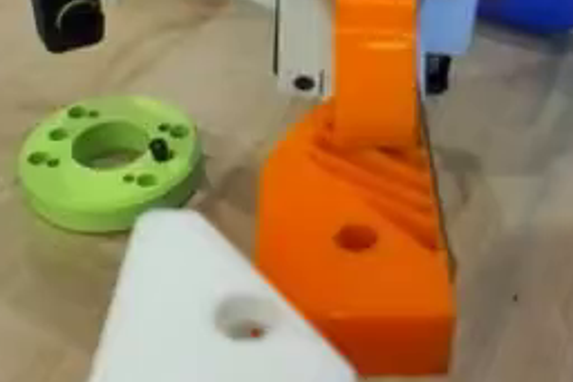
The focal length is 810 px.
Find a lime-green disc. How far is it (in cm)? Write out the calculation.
Location: (113, 157)
Edges: (19, 164), (200, 164)
Size in pixels = 200 - 19 = 181 px
True size ≈ 8.7 cm
Distance = focal length * true size / size in pixels = 810 * 8.7 / 181 = 38.9 cm
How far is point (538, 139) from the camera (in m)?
0.461
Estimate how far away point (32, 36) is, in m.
0.522
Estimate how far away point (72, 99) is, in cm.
47.0
